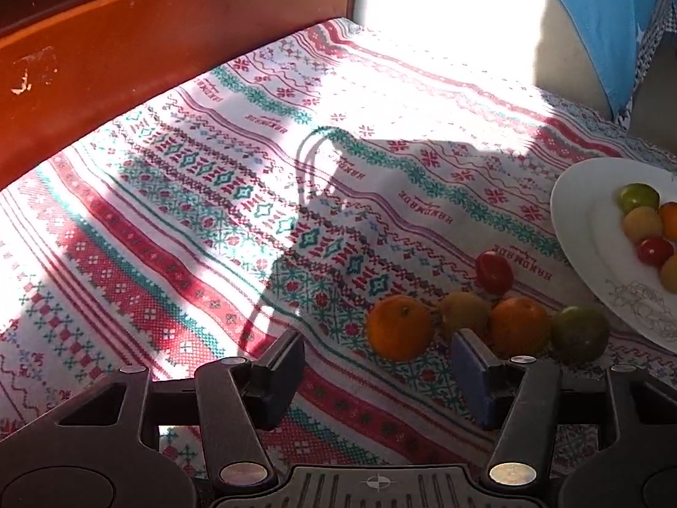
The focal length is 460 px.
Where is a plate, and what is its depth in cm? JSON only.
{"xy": [594, 198], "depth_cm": 31.6}
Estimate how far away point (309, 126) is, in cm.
33.9
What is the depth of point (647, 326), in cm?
22.4
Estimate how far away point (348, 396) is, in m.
0.197
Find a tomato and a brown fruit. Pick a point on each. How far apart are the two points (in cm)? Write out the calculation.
Tomato: at (495, 272), depth ≈ 24.7 cm
Brown fruit: at (465, 312), depth ≈ 21.6 cm
Difference across the image ≈ 2.8 cm
Depth difference = 24.7 − 21.6 = 3.1 cm
Straight-line distance = √(difference across the image² + depth difference²) = √(2.8² + 3.1²) = 4.2 cm
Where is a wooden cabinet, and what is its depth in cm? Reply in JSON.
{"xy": [131, 7], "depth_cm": 26.9}
